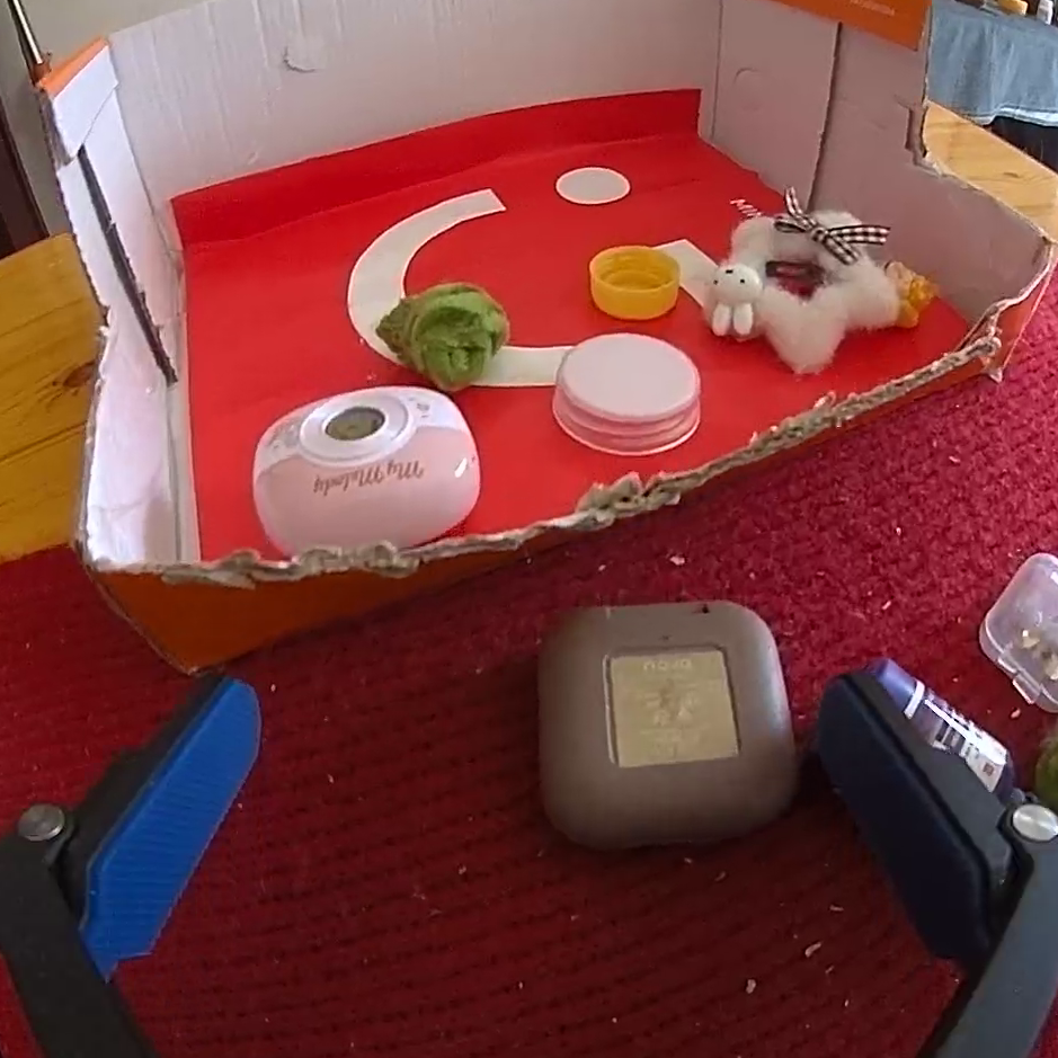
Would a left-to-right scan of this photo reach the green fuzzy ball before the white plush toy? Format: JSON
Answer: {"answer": "yes"}
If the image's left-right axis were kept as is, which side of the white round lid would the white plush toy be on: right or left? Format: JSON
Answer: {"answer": "right"}
